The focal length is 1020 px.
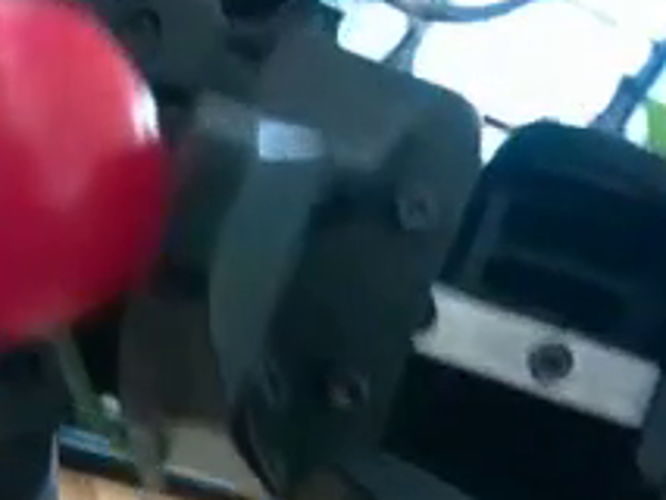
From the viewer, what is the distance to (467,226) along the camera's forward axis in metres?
0.161

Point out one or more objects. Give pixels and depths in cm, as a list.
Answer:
- red fruit [1, 164]: 6.9 cm

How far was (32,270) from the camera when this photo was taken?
2.81 inches

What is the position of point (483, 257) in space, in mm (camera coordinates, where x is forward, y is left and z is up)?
(161, -21, -1)

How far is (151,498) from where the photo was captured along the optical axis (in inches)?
27.73

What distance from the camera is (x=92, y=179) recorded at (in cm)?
7.3

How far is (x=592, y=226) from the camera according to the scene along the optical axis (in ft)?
0.532

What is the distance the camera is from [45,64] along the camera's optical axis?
2.82 inches

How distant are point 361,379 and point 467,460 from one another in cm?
3.6

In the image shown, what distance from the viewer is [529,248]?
162mm

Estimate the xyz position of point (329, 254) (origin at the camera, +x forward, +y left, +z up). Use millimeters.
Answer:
(131, 1, -1)

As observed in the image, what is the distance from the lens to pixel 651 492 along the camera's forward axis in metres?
0.155
